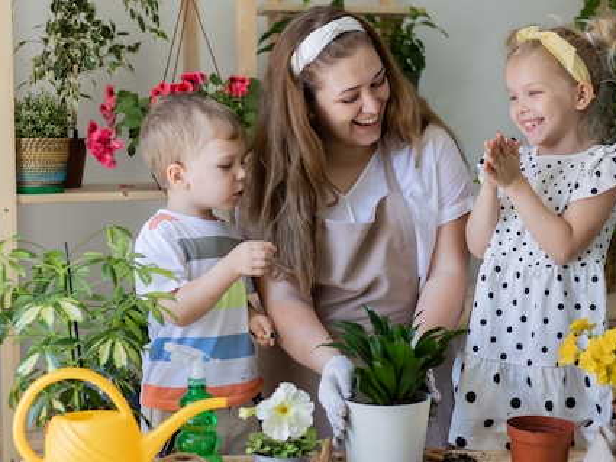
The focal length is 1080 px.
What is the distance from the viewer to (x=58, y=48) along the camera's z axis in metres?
2.35

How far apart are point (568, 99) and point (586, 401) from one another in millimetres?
557

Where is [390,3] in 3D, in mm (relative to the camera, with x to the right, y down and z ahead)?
(226, -621, 2963)

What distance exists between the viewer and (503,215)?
207 cm

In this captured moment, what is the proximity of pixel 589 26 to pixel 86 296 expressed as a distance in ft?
3.64

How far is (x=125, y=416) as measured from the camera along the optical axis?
4.75ft

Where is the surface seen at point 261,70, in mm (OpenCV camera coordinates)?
(-123, -428, 2897)

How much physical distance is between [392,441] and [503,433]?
1.73 feet

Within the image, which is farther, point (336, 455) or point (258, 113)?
point (258, 113)

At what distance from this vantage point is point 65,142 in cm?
226

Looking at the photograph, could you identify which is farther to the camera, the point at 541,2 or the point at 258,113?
the point at 541,2

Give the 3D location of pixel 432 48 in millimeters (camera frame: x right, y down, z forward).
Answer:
(355, -520, 3081)

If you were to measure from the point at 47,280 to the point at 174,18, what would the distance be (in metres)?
1.40

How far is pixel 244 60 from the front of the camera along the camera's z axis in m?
2.35

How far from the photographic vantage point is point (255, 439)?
148cm

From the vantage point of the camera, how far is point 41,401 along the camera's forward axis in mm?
1506

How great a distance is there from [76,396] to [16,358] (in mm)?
738

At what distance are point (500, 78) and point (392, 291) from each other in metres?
1.23

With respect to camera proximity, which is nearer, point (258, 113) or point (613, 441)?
point (613, 441)

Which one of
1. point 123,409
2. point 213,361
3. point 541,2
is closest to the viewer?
point 123,409

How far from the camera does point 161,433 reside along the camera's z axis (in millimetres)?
1480

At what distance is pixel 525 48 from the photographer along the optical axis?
6.53 feet

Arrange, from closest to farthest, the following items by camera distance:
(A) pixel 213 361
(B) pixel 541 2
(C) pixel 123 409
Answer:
(C) pixel 123 409
(A) pixel 213 361
(B) pixel 541 2
